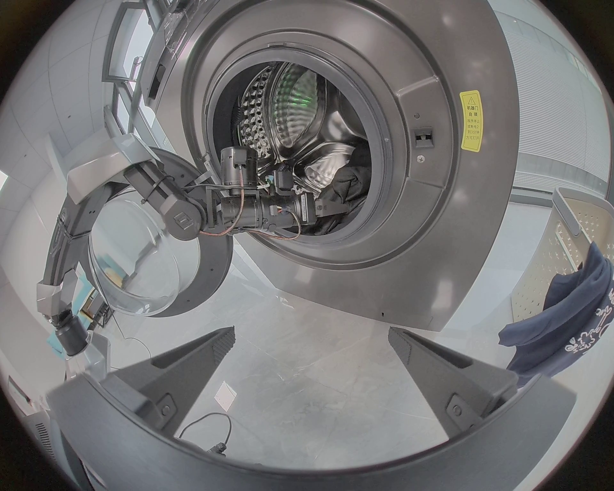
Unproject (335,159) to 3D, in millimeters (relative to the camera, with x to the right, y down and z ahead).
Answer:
(86, -261, 473)

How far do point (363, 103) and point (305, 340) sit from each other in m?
0.572

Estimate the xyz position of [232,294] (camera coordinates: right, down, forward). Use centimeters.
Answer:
(-37.4, 24.6, 76.1)

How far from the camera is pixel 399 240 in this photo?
0.717 ft

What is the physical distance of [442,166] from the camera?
0.413 feet

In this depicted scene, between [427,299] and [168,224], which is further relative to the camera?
[427,299]

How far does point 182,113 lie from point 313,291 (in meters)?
0.552

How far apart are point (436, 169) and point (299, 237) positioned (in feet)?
0.855

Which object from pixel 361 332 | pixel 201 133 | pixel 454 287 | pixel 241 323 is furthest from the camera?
pixel 241 323

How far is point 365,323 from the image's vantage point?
1.499 feet

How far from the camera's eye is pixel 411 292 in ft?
0.914

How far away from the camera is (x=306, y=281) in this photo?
0.459m

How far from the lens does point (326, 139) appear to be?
432 millimetres

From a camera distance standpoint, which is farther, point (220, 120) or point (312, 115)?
point (312, 115)

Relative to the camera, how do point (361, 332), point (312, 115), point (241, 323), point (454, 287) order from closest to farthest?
1. point (454, 287)
2. point (312, 115)
3. point (361, 332)
4. point (241, 323)

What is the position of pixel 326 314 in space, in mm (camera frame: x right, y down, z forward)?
(64, 233, 525)

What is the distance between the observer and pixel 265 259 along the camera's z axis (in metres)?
0.490

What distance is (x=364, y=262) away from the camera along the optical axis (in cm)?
29.2

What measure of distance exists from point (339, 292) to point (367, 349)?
18.7 cm

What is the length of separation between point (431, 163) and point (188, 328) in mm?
1050

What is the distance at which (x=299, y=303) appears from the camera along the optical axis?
596 millimetres

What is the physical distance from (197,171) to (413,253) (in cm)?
44.1

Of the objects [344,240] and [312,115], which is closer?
[344,240]
